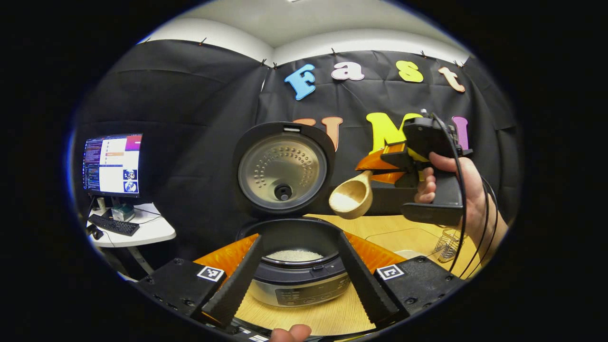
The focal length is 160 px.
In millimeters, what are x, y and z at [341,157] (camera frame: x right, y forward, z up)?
(193, 737, 86)

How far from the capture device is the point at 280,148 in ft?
0.906

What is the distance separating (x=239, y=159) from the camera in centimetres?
24.8

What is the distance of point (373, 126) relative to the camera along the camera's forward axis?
2.171ft

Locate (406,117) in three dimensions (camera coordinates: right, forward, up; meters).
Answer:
(0.529, 0.585, 0.321)

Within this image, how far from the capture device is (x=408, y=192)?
2.067 feet

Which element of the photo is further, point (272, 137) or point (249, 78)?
point (249, 78)

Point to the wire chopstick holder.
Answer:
[446, 244]

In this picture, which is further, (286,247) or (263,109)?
(263,109)

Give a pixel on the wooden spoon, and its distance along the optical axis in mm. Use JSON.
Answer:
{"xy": [351, 197], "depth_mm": 265}

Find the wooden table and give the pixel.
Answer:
(332, 313)

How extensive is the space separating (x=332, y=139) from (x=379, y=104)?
1.121ft

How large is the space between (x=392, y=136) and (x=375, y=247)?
70.0cm

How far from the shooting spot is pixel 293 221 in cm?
34.5

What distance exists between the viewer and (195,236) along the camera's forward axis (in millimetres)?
655

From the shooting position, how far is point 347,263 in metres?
0.100

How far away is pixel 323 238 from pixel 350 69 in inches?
40.22

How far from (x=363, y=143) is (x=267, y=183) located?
22.37 inches

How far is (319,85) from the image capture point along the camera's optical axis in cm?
79.3

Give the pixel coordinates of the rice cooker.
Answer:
(297,275)
